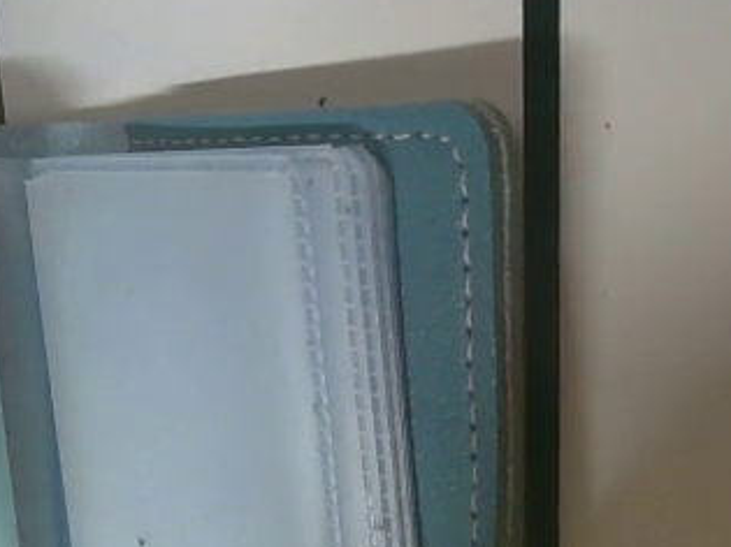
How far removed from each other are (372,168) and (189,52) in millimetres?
44

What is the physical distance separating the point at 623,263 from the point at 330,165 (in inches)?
1.08

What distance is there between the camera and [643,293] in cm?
7.8

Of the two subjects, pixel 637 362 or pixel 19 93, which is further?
pixel 19 93

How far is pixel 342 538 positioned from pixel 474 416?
0.020m

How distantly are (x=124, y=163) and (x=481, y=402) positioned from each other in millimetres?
49

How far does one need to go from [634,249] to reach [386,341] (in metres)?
0.024

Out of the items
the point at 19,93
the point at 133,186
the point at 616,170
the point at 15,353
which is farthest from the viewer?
the point at 19,93

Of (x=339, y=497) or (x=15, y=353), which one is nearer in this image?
(x=339, y=497)

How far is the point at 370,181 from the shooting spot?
83 mm

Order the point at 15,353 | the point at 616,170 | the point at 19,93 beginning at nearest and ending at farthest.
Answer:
the point at 616,170 → the point at 15,353 → the point at 19,93

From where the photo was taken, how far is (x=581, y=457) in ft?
0.276

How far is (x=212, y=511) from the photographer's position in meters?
0.104

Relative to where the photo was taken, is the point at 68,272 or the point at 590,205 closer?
the point at 590,205

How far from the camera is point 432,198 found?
0.082 metres

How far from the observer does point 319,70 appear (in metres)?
0.102

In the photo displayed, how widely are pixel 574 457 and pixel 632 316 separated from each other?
0.015 metres

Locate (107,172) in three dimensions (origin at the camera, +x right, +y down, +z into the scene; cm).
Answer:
(-2.8, -1.1, 10.5)

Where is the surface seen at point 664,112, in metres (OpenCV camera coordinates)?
(0.025, -0.013, 0.075)

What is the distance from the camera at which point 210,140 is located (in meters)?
0.110

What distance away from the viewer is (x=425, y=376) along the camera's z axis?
0.278ft

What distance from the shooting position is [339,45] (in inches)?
3.91

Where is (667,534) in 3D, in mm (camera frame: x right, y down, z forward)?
(27, 24, 79)
